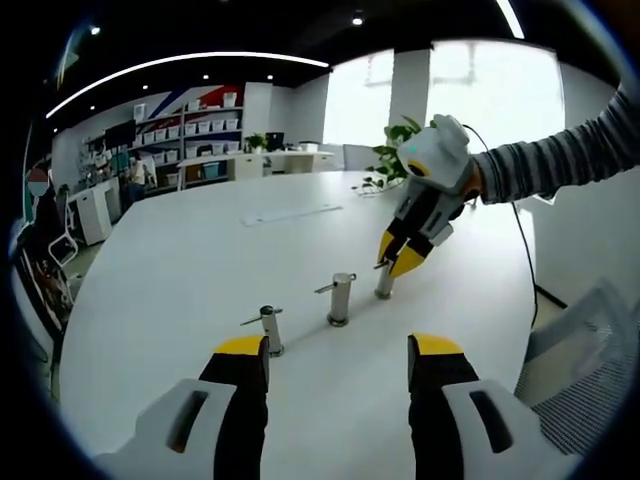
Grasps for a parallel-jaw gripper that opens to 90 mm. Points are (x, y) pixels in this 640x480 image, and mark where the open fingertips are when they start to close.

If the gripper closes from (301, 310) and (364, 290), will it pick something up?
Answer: Yes

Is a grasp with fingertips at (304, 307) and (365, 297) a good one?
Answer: Yes

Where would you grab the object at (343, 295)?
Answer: [[322, 321], [352, 283]]

